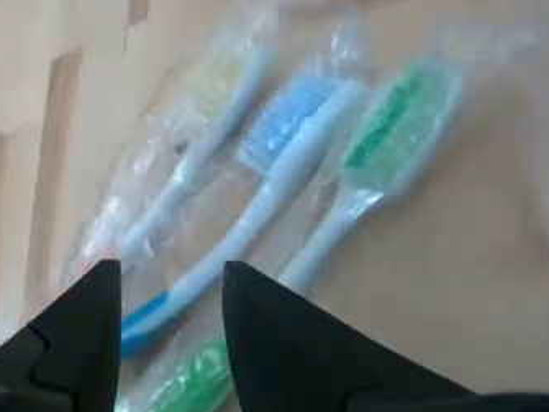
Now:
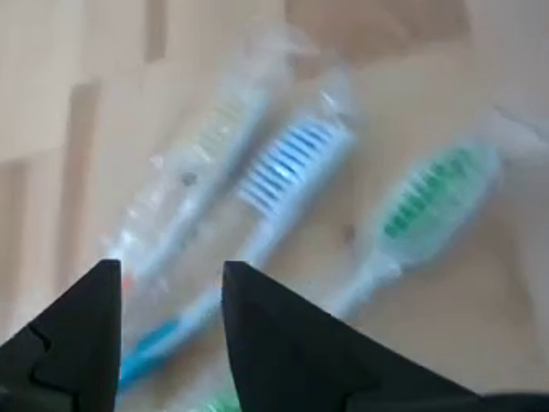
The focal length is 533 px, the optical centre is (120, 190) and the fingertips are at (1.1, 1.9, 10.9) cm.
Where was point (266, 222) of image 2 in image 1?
[266, 183]
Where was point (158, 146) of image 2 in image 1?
[144, 109]
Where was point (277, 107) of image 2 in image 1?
[277, 60]
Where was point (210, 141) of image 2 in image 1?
[204, 101]
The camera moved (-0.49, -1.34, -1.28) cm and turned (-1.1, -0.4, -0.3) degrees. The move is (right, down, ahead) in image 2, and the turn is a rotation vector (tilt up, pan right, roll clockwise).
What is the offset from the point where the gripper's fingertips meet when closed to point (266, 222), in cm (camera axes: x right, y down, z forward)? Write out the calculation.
Match in image 1: (266, 183)
Lens distortion: small
Corrected for the turn = (266, 183) rotated by (1.1, 0.4, 0.3) degrees = (270, 174)
Disparity in y = 174 - 222 = -48 px
Pixels from centre = 174 - 190 = -16 px
Depth = (focal length * move down - pixels from centre * move ahead) / disparity = (533 * (-1.34) - (-16) * (-1.28)) / (-48) = (-714.22 - 20.48) / (-48) = -734.7 / (-48) = 15.3 cm
Right of the camera = (x - centre x) * depth / focal length = (266 - 120) * 15.3 / 533 = 4.2 cm
Down from the camera = (y - centre y) * depth / focal length = (222 - 190) * 15.3 / 533 = 0.9 cm
Offset = (right, down, depth) - fingertips = (4.2, 0.9, 15.3) - (1.1, 1.9, 10.9) = (3.1, -1.0, 4.4) cm
Between the fingers? no
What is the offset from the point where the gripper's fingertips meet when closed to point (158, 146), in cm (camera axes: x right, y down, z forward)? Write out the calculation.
Match in image 1: (144, 109)
Lens distortion: small
Corrected for the turn = (144, 109) rotated by (1.1, 0.4, 0.3) degrees = (148, 99)
Disparity in y = 99 - 146 = -47 px
Pixels from centre = 99 - 190 = -91 px
Depth = (focal length * move down - pixels from centre * move ahead) / disparity = (533 * (-1.34) - (-91) * (-1.28)) / (-47) = (-714.22 - 116.48) / (-47) = -830.7 / (-47) = 17.7 cm
Right of the camera = (x - centre x) * depth / focal length = (158 - 120) * 17.7 / 533 = 1.3 cm
Down from the camera = (y - centre y) * depth / focal length = (146 - 190) * 17.7 / 533 = -1.5 cm
Offset = (right, down, depth) - fingertips = (1.3, -1.5, 17.7) - (1.1, 1.9, 10.9) = (0.2, -3.4, 6.8) cm
Between the fingers? no
